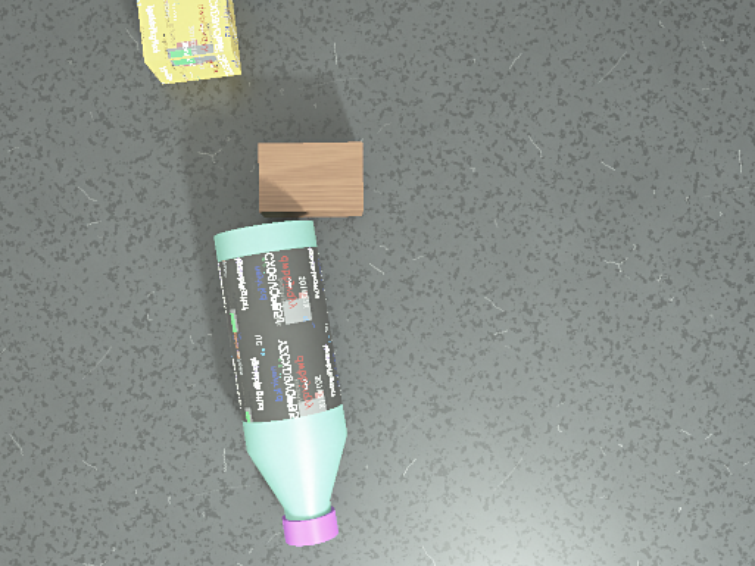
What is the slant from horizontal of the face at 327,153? 0°
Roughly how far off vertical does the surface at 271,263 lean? 83°
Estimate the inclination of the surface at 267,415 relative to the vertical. 65°
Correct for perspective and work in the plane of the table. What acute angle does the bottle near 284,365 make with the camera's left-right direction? 81°
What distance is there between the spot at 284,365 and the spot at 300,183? 10 centimetres
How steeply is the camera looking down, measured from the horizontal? 87°
